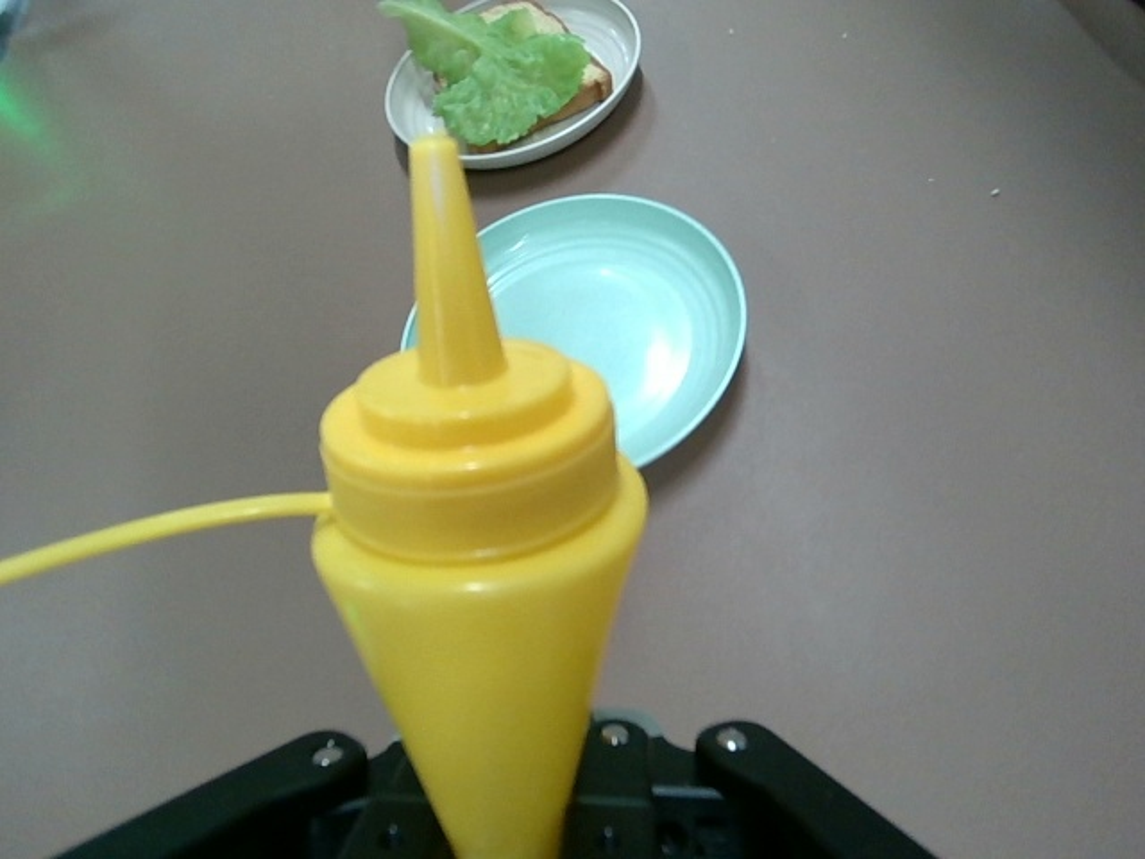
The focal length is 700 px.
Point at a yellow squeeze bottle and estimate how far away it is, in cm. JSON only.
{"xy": [478, 535], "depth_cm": 7.9}
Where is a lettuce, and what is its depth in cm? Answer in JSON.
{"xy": [507, 76], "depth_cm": 48.4}
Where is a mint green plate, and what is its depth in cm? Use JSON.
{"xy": [610, 278], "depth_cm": 42.1}
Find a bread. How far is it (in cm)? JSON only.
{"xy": [594, 90], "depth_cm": 49.5}
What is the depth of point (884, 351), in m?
0.368
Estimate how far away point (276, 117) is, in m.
0.596
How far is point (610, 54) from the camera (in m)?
0.514
